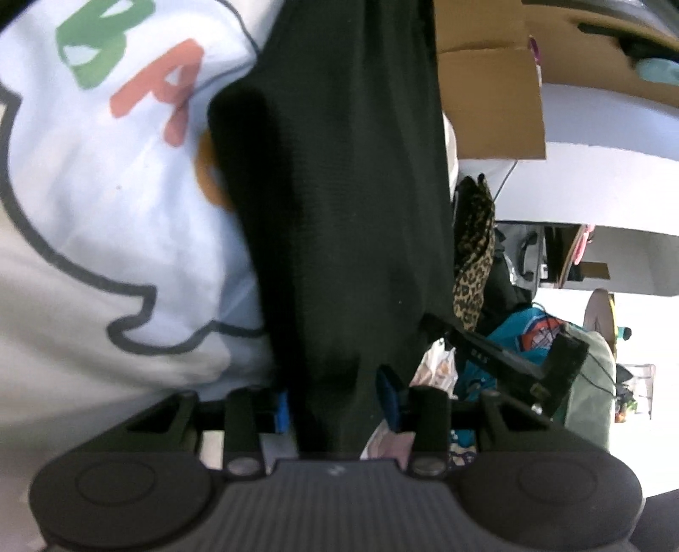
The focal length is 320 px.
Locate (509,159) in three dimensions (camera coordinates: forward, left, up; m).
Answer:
(0.539, -0.351, 0.280)

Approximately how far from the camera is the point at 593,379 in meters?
0.472

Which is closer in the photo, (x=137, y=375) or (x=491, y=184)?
(x=137, y=375)

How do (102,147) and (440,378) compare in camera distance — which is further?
(440,378)

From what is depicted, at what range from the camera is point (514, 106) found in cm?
43.9

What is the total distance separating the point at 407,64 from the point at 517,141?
38.9 cm

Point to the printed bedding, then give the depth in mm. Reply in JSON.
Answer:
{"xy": [105, 220], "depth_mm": 62}

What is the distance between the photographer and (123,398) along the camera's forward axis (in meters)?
0.076

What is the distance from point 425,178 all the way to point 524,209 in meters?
0.526

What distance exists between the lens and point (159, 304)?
3.18 inches

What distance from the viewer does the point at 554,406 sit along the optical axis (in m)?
0.268

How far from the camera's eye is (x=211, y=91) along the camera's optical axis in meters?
0.089

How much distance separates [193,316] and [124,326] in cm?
2.5

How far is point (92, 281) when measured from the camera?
0.061 m

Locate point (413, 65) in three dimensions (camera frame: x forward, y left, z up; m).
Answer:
(0.258, -0.076, 0.242)

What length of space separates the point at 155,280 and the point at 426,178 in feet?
0.892

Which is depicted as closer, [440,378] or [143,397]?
[143,397]

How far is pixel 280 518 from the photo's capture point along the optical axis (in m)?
0.045
